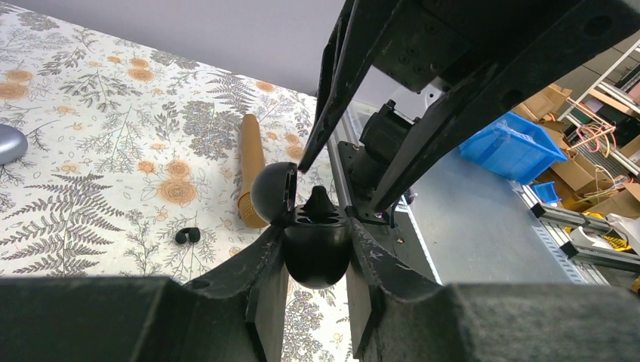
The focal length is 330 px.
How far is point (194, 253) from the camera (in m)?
0.362
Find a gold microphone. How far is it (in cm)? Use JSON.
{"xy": [252, 156], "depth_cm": 47.2}
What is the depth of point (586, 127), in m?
3.454
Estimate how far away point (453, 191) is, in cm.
68.5
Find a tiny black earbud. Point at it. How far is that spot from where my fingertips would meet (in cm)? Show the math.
Where the fingertips would meet: at (316, 225), depth ≈ 14.9 cm
Tiny black earbud: at (187, 234), depth ≈ 37.3 cm
Ahead = object depth − fingertip depth = 37.3 − 14.9 = 22.4 cm
Right of the fingertips ≈ -15.2 cm
Down from the fingertips ≈ 3.9 cm
Straight-line distance = √(ahead² + right² + down²) = √(22.4² + (-15.2)² + 3.9²) = 27.3 cm
